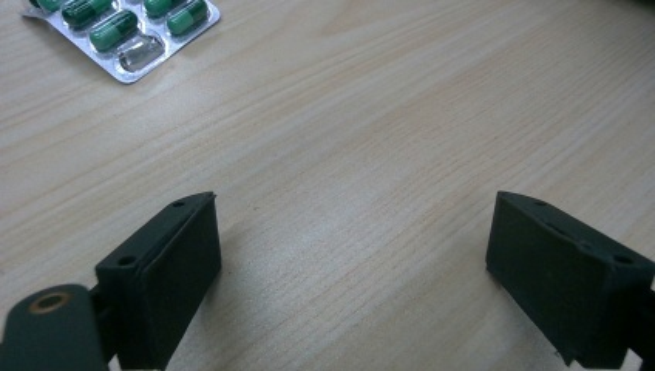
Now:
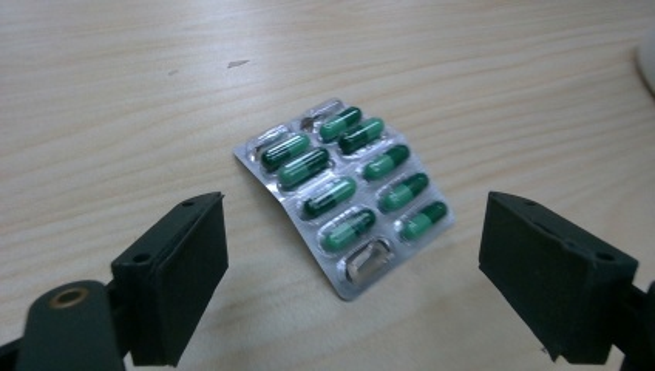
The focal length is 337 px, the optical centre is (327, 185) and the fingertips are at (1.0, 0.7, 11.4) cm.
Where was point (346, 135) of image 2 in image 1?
out of view
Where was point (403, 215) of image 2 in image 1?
[167, 15]
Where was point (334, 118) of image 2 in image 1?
out of view
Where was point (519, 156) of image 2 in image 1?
out of view
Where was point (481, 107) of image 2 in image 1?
out of view
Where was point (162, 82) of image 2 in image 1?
out of view
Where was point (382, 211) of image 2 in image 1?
[146, 14]
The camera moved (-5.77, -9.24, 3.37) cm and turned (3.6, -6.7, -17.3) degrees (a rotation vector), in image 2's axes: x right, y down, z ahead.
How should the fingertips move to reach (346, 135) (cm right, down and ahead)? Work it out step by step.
Same point in image 1: out of view, so can't triangulate
Depth by eye: about 13.5 cm
Right of the camera = (x - centre x) * depth / focal length = (346 - 327) * 13.5 / 337 = 0.8 cm
Down from the camera = (y - centre y) * depth / focal length = (135 - 185) * 13.5 / 337 = -2.0 cm
From the fingertips = (right, down, depth) - fingertips = (0.8, -2.0, 13.5) - (1.0, 0.7, 11.4) = (-0.2, -2.7, 2.1) cm
Between the fingers? no
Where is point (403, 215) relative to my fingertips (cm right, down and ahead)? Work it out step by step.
Same point in image 1: (167, 15)
Lens distortion: small
Without the rotation = (167, 15) rotated by (-3.6, 6.7, 17.3) degrees = (266, 15)
Shift in y = 15 - 215 = -200 px
Pixels from centre = 15 - 185 = -170 px
Depth = (focal length * move down - pixels from centre * move ahead) / shift = (337 * (-9.24) - (-170) * 3.37) / (-200) = (-3113.88 - (-572.9)) / (-200) = -2540.98 / (-200) = 12.7 cm
Right of the camera = (x - centre x) * depth / focal length = (403 - 327) * 12.7 / 337 = 2.9 cm
Down from the camera = (y - centre y) * depth / focal length = (215 - 185) * 12.7 / 337 = 1.1 cm
From the fingertips = (right, down, depth) - fingertips = (2.9, 1.1, 12.7) - (1.0, 0.7, 11.4) = (1.9, 0.4, 1.3) cm
Between the fingers? maybe
